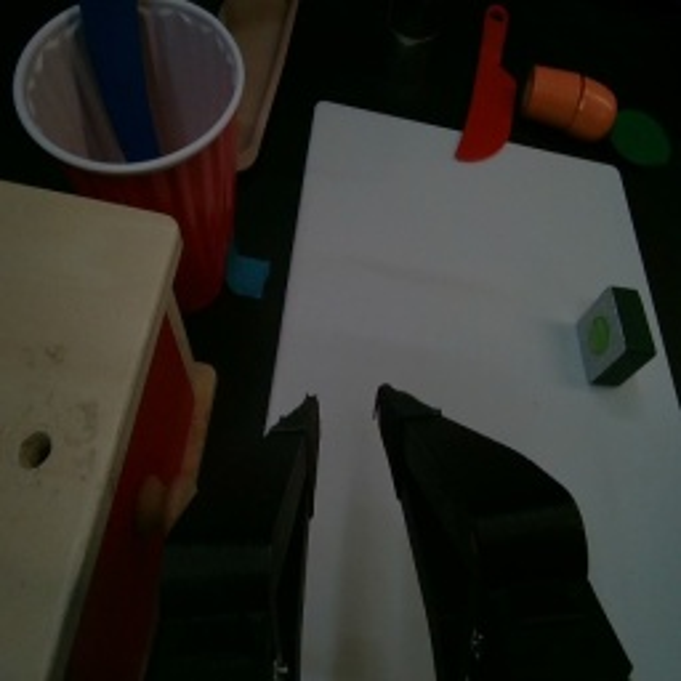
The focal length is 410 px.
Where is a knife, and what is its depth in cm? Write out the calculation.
Position in the image: (493, 86)
Opposite edges: (473, 82), (515, 90)
Apparent size = sqrt((515 - 473)**2 + (90 - 82)**2) = 43 px
Real size ~ 3.8 cm
Distance from the camera = focal length * real size / apparent size = 410 * 3.8 / 43 = 36.2 cm
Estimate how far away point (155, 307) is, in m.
0.142
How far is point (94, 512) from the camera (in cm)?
11.6
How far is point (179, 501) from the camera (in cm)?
16.0
